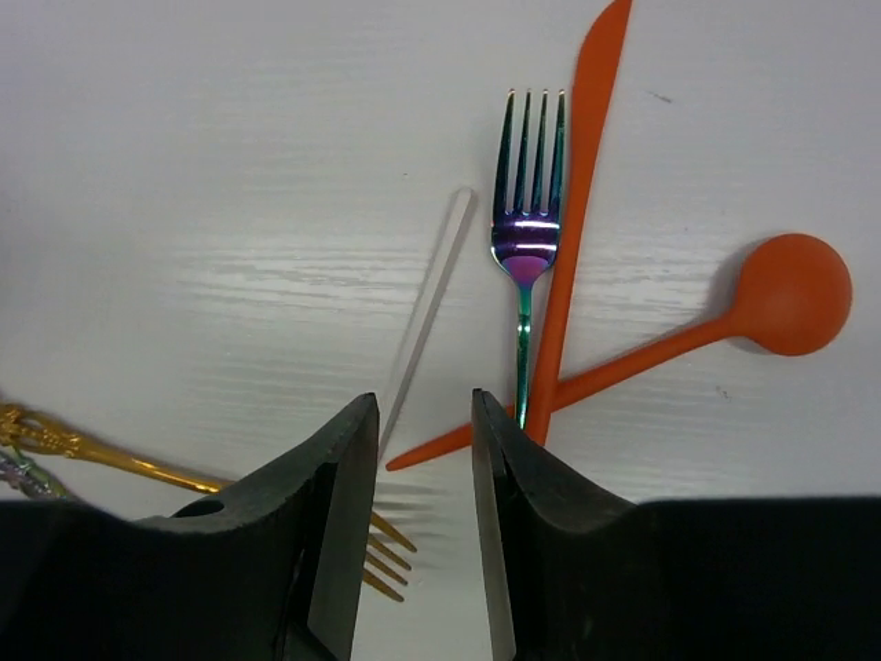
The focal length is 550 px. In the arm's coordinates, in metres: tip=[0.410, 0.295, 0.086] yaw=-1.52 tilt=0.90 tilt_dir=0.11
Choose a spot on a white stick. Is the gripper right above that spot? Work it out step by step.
White stick: at (428, 310)
Where the gripper would land: (442, 389)
Error right in the picture: about -0.004 m
Error up in the picture: about 0.029 m
Picture right, in the arm's axes = (cos(yaw), sin(yaw)) = (cos(-1.52), sin(-1.52)) = (0.051, -0.999)
Picture up, in the arm's axes = (-sin(yaw), cos(yaw)) = (0.999, 0.051)
Move = error right * picture right + error up * picture up = -0.004 * (0.051, -0.999) + 0.029 * (0.999, 0.051) = (0.029, 0.005) m
Target = tip + move = (0.410, 0.295) + (0.029, 0.005) = (0.439, 0.300) m
Length of the move = sqrt(0.029^2 + 0.005^2) = 0.029 m
Lined up (within 0.02 m)? 0.029 >= 0.02, so no
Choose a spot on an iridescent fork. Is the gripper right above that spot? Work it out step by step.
Iridescent fork: at (526, 234)
Where the gripper would land: (442, 389)
Error right in the picture: about 0.032 m
Error up in the picture: about 0.054 m
Picture right, in the arm's axes = (cos(yaw), sin(yaw)) = (cos(-1.52), sin(-1.52)) = (0.051, -0.999)
Picture up, in the arm's axes = (-sin(yaw), cos(yaw)) = (0.999, 0.051)
Move = error right * picture right + error up * picture up = 0.032 * (0.051, -0.999) + 0.054 * (0.999, 0.051) = (0.056, -0.029) m
Target = tip + move = (0.410, 0.295) + (0.056, -0.029) = (0.466, 0.266) m
Length of the move = sqrt(0.056^2 + (-0.029)^2) = 0.063 m
Lined up (within 0.02 m)? 0.063 >= 0.02, so no
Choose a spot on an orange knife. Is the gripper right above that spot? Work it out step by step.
Orange knife: at (581, 165)
Where the gripper would land: (442, 389)
Error right in the picture: about 0.052 m
Error up in the picture: about 0.078 m
Picture right, in the arm's axes = (cos(yaw), sin(yaw)) = (cos(-1.52), sin(-1.52)) = (0.051, -0.999)
Picture up, in the arm's axes = (-sin(yaw), cos(yaw)) = (0.999, 0.051)
Move = error right * picture right + error up * picture up = 0.052 * (0.051, -0.999) + 0.078 * (0.999, 0.051) = (0.081, -0.048) m
Target = tip + move = (0.410, 0.295) + (0.081, -0.048) = (0.491, 0.247) m
Length of the move = sqrt(0.081^2 + (-0.048)^2) = 0.094 m
Lined up (within 0.02 m)? 0.094 >= 0.02, so no
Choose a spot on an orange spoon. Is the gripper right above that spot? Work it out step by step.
Orange spoon: at (771, 295)
Where the gripper would land: (442, 389)
Error right in the picture: about 0.114 m
Error up in the picture: about 0.031 m
Picture right, in the arm's axes = (cos(yaw), sin(yaw)) = (cos(-1.52), sin(-1.52)) = (0.051, -0.999)
Picture up, in the arm's axes = (-sin(yaw), cos(yaw)) = (0.999, 0.051)
Move = error right * picture right + error up * picture up = 0.114 * (0.051, -0.999) + 0.031 * (0.999, 0.051) = (0.037, -0.112) m
Target = tip + move = (0.410, 0.295) + (0.037, -0.112) = (0.447, 0.183) m
Length of the move = sqrt(0.037^2 + (-0.112)^2) = 0.118 m
Lined up (within 0.02 m)? 0.118 >= 0.02, so no
